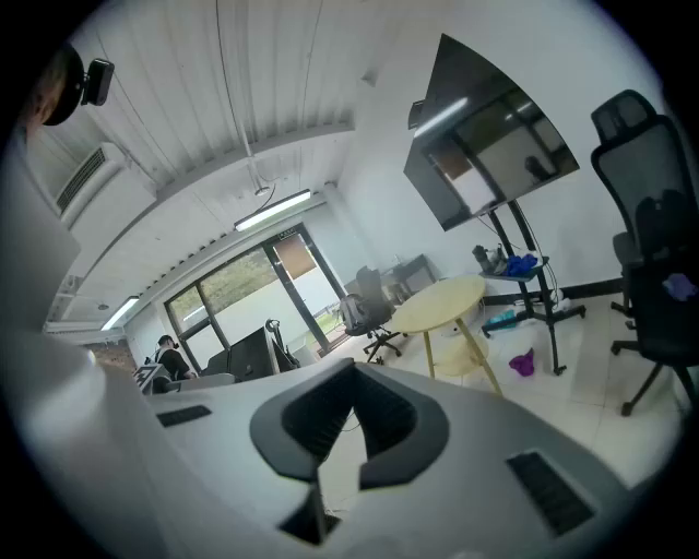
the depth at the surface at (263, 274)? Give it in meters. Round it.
Its depth is about 2.7m.
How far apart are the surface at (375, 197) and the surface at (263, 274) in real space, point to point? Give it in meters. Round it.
2.3m or so.
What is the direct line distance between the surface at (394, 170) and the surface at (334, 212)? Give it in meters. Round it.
About 1.5m, straight-line.
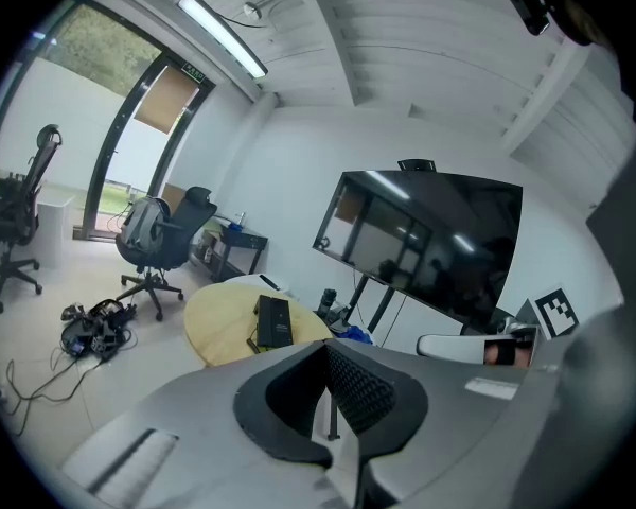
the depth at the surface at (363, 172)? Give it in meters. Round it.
Its depth is about 1.0m.
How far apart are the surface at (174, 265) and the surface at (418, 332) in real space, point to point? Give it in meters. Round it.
1.9m or so.
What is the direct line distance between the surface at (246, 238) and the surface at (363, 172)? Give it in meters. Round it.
About 1.1m, straight-line.
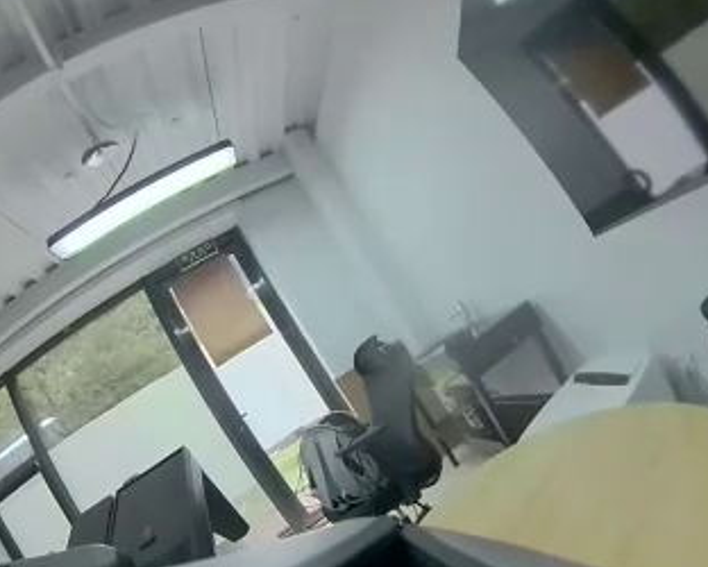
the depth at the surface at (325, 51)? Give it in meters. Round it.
Its depth is about 1.9m.
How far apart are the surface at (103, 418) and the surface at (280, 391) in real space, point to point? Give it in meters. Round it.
1.4m or so.
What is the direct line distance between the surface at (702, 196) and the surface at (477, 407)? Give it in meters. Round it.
About 1.3m, straight-line.
